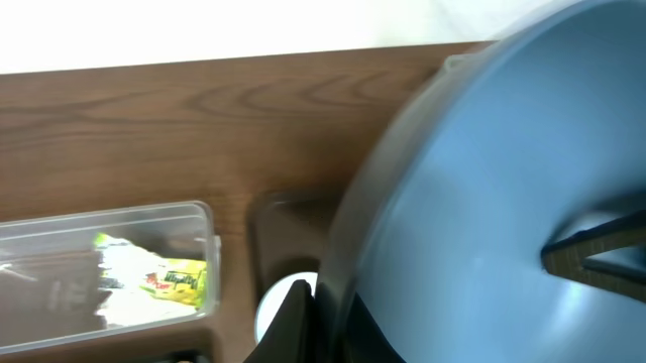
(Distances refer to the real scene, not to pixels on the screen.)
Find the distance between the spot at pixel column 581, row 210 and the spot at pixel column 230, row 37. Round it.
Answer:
approx. 58 cm
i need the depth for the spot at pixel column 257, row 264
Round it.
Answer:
approx. 46 cm
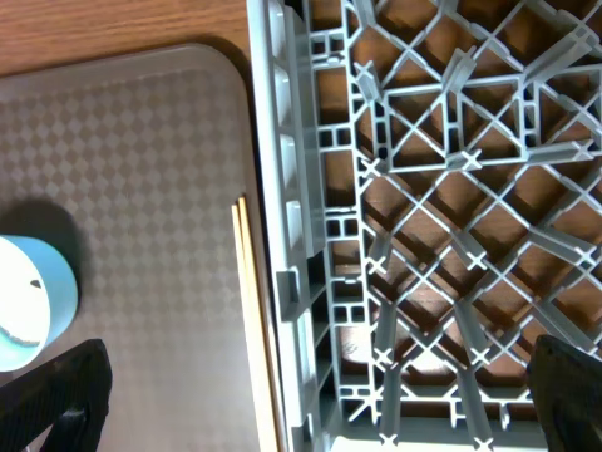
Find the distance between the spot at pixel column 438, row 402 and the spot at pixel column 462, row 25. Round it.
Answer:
approx. 28 cm
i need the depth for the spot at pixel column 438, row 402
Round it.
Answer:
approx. 31 cm
